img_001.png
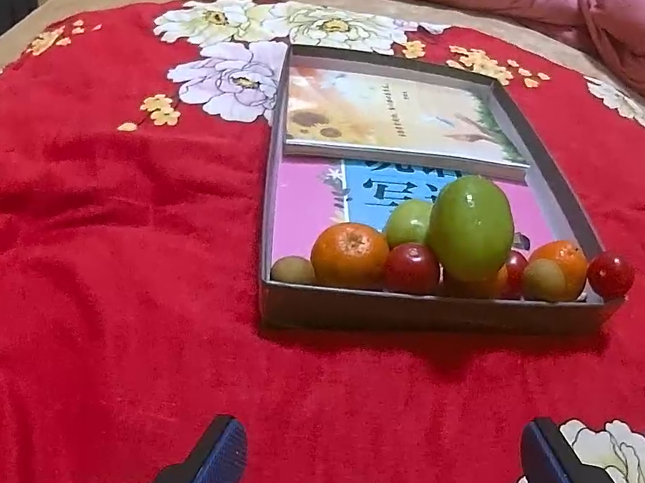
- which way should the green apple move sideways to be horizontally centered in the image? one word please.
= left
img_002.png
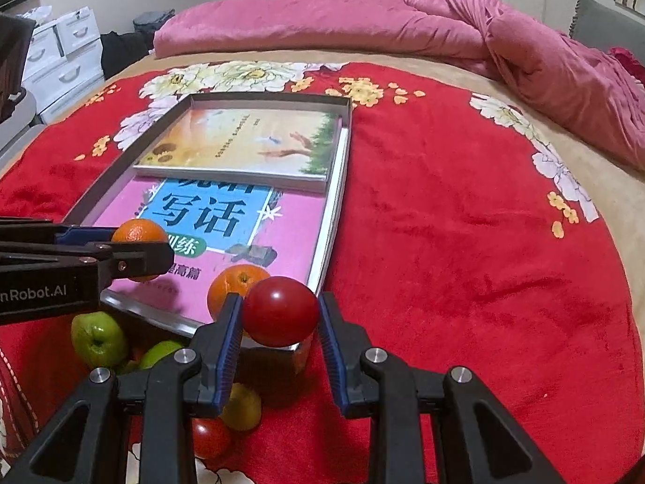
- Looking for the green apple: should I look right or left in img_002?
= left
